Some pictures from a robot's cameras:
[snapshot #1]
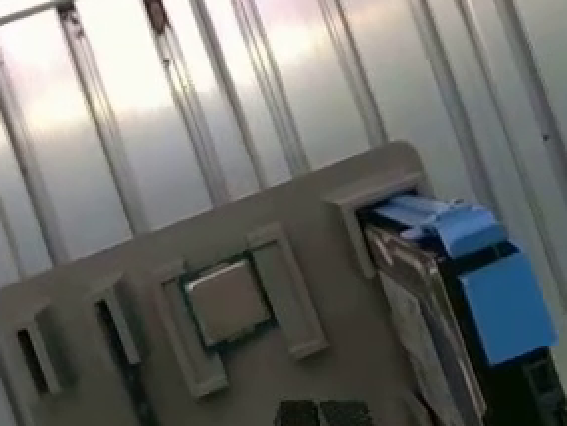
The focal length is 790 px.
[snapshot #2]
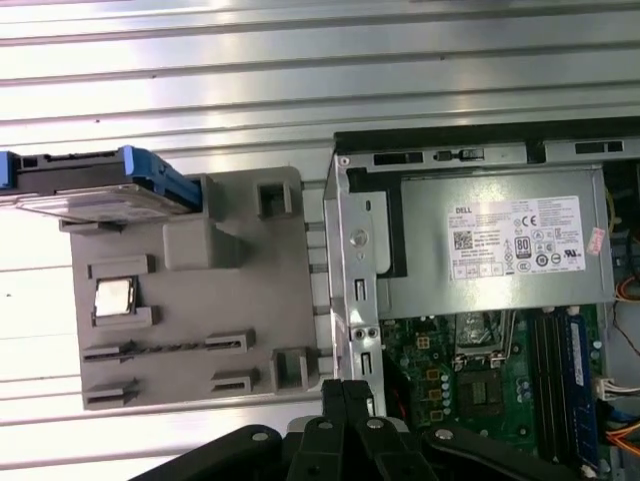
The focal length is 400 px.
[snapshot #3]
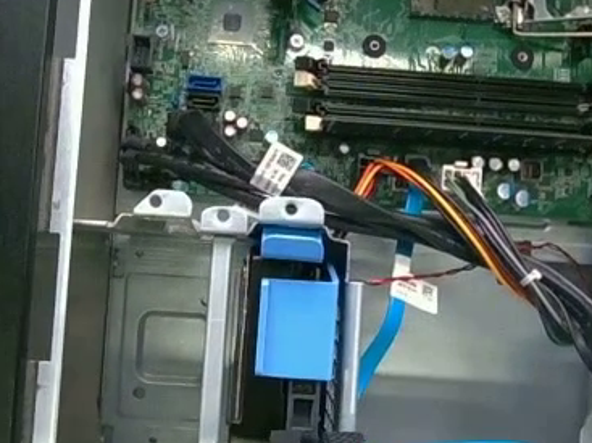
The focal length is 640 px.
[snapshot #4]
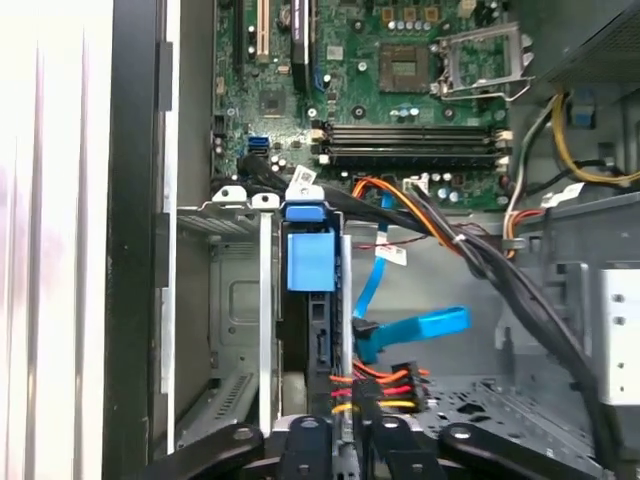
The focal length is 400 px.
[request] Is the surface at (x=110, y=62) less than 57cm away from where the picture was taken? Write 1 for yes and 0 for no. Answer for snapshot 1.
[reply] 1
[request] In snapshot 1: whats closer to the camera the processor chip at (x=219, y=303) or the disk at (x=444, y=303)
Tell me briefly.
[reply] The disk.
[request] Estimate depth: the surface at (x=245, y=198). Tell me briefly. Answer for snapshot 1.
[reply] Roughly 36.6cm from the viewpoint.
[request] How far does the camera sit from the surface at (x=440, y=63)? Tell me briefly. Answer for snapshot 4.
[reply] The camera is 33.1cm from the surface at (x=440, y=63).
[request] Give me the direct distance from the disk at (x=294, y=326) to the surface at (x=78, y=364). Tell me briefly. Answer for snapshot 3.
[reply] Estimated: 13.3cm.
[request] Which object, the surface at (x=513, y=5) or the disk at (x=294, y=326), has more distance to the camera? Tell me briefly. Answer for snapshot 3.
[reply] The surface at (x=513, y=5) is more distant.
